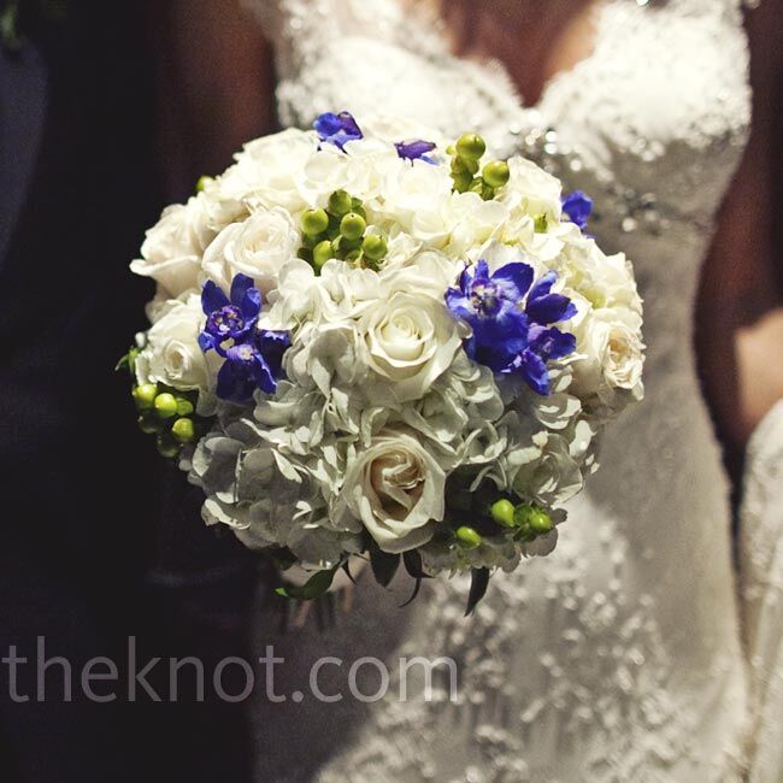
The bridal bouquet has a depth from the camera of 71 centimetres.
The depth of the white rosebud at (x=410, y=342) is 71 centimetres.
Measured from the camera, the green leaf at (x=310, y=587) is 76 centimetres away.
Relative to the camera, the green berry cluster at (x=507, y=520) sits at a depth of 73 centimetres.
